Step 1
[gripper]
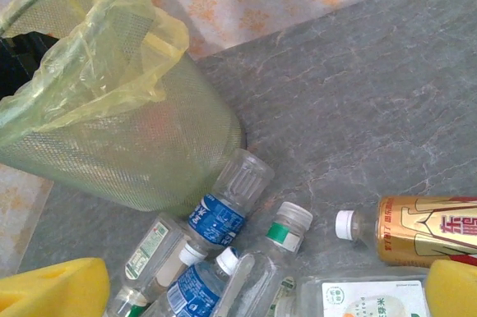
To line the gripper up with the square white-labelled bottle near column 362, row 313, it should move 83 millimeters right and 175 millimeters down.
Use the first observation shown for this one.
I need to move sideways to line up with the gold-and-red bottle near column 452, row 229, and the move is 154 millimeters right.
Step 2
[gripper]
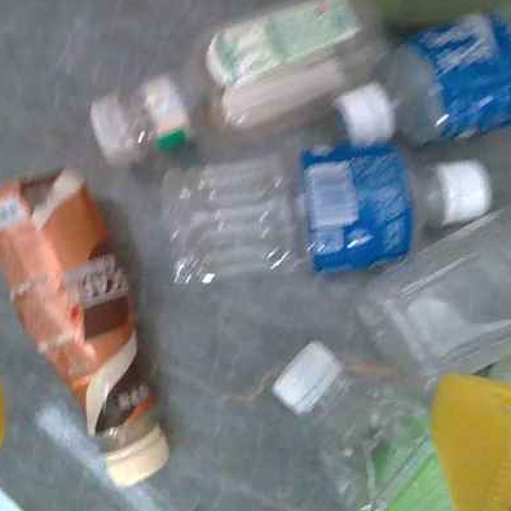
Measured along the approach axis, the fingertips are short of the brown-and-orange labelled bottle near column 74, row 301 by 135 millimeters.
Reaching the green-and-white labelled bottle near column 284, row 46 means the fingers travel 35 millimeters right, 32 millimeters up and 202 millimeters forward.
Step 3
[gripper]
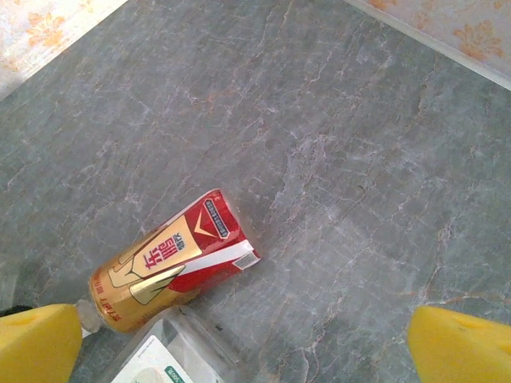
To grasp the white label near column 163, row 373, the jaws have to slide left.
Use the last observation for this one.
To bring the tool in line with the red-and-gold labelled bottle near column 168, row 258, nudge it left.
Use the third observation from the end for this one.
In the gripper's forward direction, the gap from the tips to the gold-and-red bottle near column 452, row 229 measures 142 millimeters.
